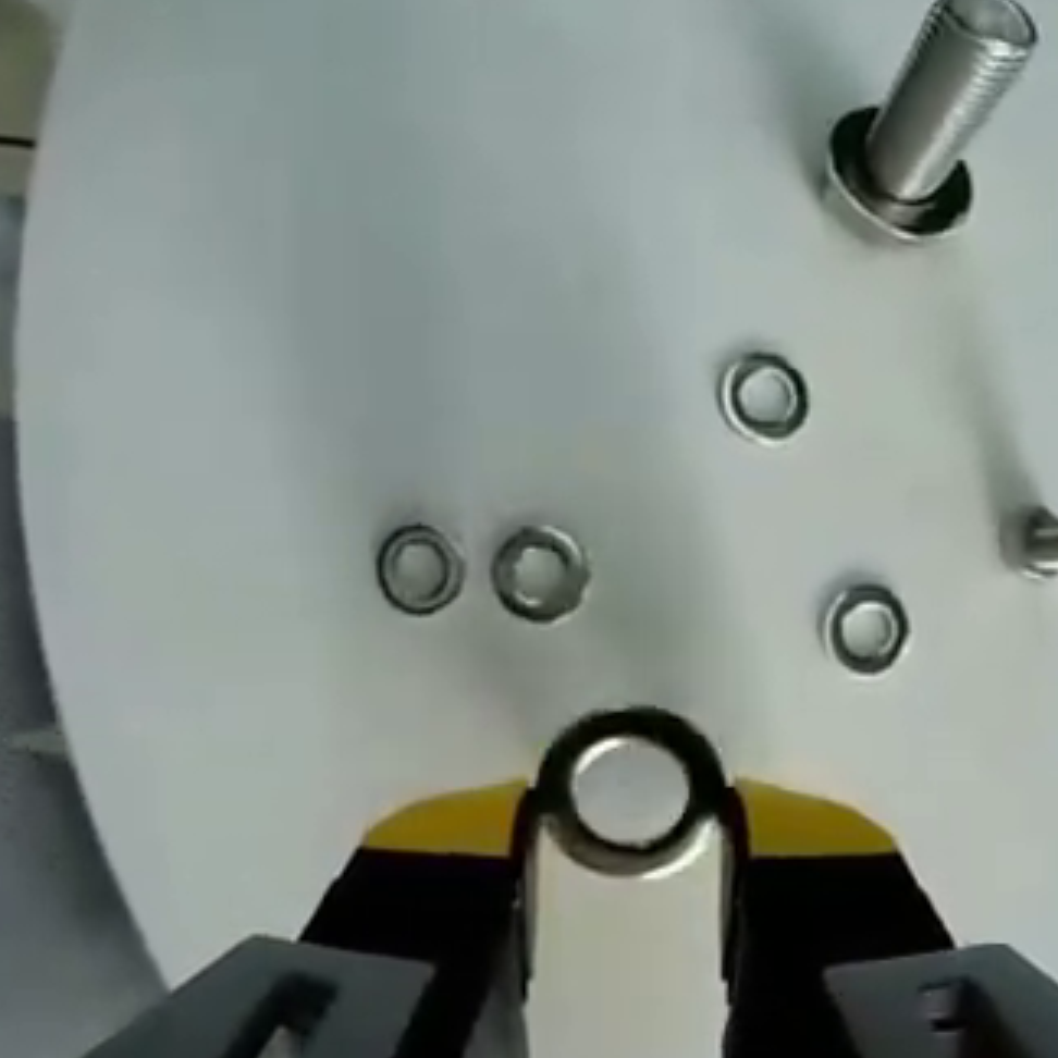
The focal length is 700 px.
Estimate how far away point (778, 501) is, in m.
0.14
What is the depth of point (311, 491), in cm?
14.4
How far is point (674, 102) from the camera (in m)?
0.15
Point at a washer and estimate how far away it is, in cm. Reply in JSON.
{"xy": [530, 540], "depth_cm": 14.0}
